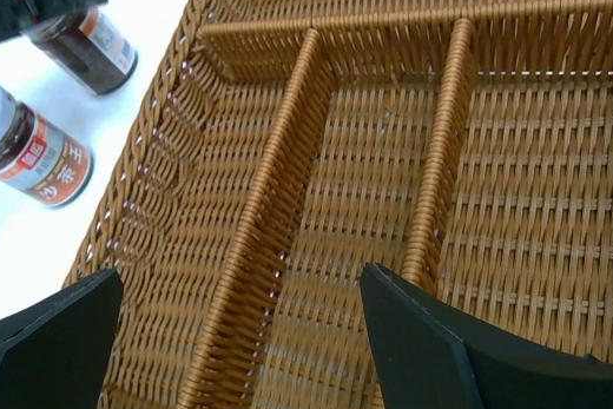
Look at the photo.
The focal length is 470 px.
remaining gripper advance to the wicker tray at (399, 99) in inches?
6.3 in.
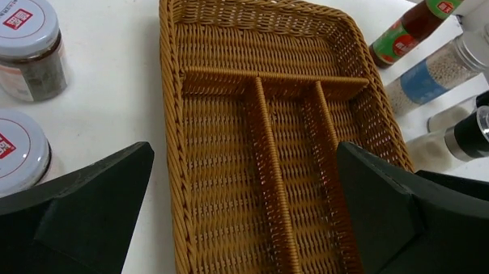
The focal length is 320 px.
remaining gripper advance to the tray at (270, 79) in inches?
7.4 in.
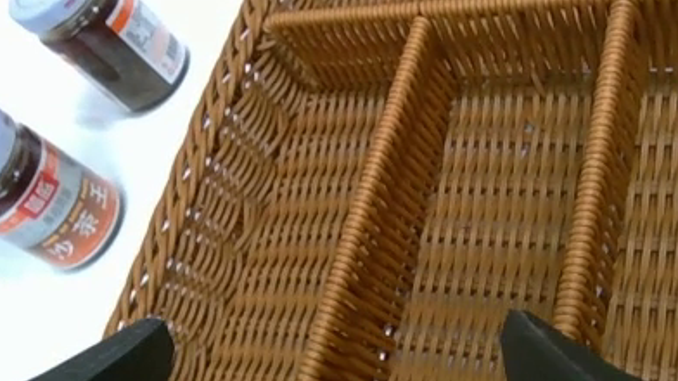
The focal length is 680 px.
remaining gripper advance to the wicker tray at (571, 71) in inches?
6.6 in.
